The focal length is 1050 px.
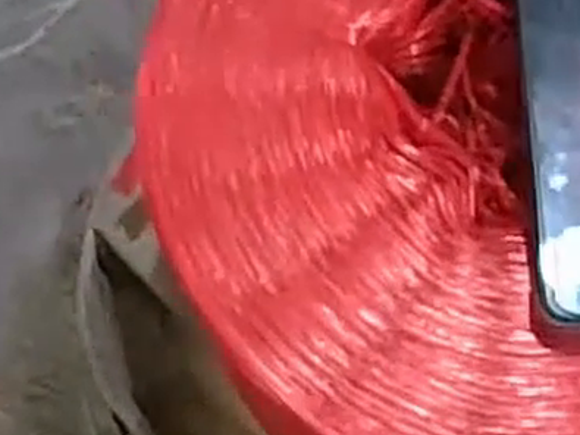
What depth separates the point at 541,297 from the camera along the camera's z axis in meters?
0.335

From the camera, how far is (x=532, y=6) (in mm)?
378

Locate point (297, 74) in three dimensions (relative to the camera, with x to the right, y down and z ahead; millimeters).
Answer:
(3, -54, 391)

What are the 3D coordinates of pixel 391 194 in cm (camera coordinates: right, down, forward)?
(3.6, -0.8, 36.8)

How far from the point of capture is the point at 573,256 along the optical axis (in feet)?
1.098

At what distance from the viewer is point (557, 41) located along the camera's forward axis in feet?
1.217

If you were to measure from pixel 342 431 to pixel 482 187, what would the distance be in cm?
9.8

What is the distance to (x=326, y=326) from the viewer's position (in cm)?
35.1

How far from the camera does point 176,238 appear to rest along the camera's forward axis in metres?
0.360

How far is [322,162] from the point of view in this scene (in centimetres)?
37.5

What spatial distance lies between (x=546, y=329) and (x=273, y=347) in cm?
8.9

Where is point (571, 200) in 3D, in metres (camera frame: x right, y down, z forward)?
(0.093, -0.006, 0.342)

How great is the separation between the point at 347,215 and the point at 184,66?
8.6 cm

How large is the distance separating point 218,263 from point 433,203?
0.254ft

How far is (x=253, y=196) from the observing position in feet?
1.212

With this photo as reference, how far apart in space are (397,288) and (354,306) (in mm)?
16

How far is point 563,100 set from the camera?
360 millimetres
